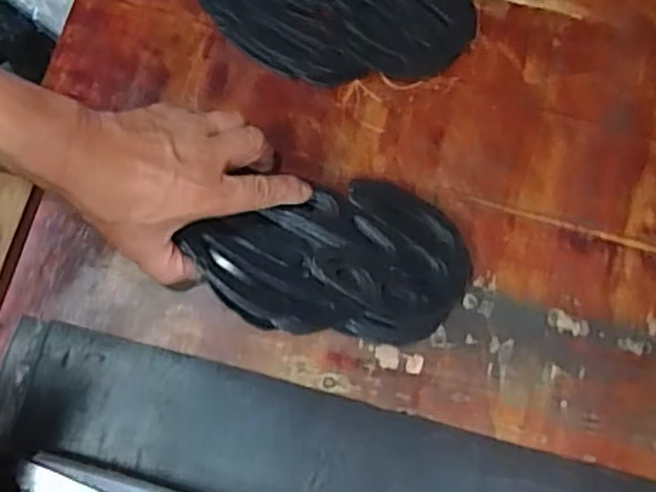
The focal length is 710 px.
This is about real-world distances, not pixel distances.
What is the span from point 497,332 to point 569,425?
0.077 m

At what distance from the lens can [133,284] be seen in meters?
0.502

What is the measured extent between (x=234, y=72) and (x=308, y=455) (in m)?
0.290

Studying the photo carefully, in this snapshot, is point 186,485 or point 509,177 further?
point 509,177

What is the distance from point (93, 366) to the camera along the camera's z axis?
48.5 cm

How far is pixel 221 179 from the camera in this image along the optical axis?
1.457 ft

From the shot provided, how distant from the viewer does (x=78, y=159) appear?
40.0 centimetres

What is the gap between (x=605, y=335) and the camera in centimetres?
53.5

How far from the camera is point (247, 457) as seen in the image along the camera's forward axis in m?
0.487

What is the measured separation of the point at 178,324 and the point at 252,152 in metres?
0.134

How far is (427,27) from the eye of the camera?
1.797ft

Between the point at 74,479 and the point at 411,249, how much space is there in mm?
271

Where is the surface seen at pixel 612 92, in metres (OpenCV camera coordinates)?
(0.218, -0.120, 0.573)

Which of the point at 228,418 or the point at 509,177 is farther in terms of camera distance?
the point at 509,177

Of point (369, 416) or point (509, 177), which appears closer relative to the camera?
point (369, 416)

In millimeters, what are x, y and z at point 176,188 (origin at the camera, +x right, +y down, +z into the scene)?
(-93, -35, 426)

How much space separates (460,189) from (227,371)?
221mm

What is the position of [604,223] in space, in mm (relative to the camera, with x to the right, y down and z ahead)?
(201, -18, 550)

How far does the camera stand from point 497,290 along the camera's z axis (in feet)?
1.741

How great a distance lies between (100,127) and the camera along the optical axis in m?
0.415

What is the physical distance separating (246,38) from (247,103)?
57mm
